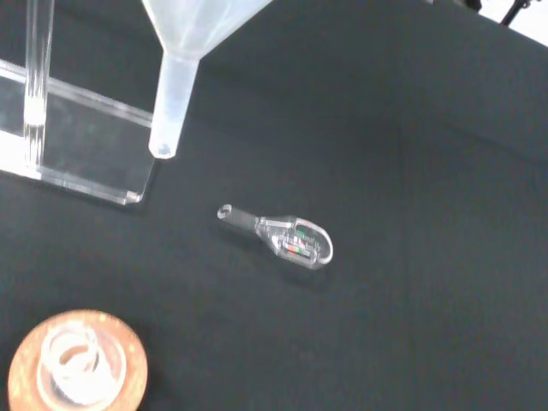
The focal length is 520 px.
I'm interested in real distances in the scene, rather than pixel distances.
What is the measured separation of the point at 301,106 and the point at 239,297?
25.6 centimetres

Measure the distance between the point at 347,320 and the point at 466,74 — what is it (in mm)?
490

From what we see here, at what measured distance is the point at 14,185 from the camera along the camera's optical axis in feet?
1.313

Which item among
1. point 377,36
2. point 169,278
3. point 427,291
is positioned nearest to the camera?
point 169,278

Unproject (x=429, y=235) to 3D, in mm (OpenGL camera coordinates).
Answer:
(161, -30, -553)

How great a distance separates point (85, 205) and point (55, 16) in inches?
8.70

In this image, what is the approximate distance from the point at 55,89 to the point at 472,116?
52.8 centimetres

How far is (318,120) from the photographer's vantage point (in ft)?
1.923

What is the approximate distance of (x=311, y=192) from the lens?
519 mm

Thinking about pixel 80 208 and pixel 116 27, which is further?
pixel 116 27

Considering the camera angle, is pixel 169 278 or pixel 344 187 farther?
pixel 344 187

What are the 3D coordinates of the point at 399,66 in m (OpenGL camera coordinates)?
(0.168, 0.192, -0.720)

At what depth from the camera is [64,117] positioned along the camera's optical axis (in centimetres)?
45.2

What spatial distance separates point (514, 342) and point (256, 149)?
0.316 m

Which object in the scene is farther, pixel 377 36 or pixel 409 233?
pixel 377 36

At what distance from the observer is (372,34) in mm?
739

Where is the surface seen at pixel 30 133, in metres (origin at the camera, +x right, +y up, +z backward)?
(-0.200, 0.060, -0.430)

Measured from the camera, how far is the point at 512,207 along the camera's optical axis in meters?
0.638

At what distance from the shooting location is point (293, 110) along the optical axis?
22.83 inches

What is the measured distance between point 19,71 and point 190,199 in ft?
0.611

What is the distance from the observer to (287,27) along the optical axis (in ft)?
2.178

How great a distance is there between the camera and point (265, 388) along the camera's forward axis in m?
0.390

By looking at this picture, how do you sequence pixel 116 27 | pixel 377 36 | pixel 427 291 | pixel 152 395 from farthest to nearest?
pixel 377 36 > pixel 116 27 > pixel 427 291 > pixel 152 395
